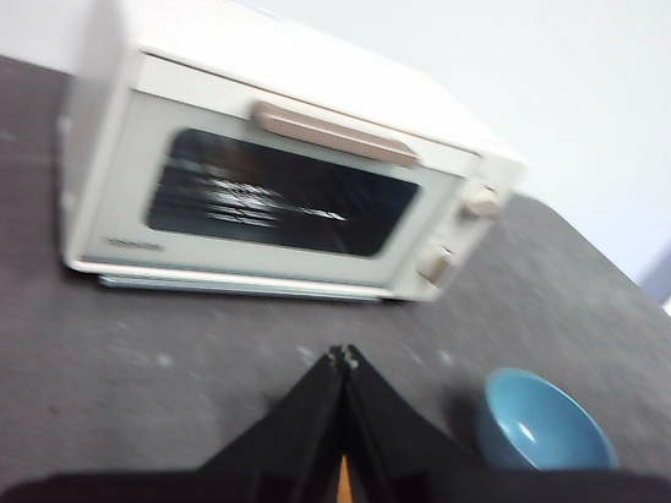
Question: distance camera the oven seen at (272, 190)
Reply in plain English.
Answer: The oven seen at (272, 190) sits 17.0 inches from the camera.

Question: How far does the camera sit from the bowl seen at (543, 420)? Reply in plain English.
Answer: The bowl seen at (543, 420) is at a depth of 20.1 inches.

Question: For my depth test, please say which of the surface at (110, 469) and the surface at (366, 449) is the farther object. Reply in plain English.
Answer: For the surface at (110, 469) versus the surface at (366, 449), the deeper object is the surface at (110, 469).

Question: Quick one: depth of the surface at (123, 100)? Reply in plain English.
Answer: Looking through the camera, the surface at (123, 100) is about 13.5 inches away.

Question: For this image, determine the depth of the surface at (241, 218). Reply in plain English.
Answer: The distance from the camera to the surface at (241, 218) comes out to 17.3 inches.

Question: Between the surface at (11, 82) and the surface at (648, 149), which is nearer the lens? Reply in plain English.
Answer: Of the surface at (648, 149) and the surface at (11, 82), nearest the camera position is the surface at (11, 82).

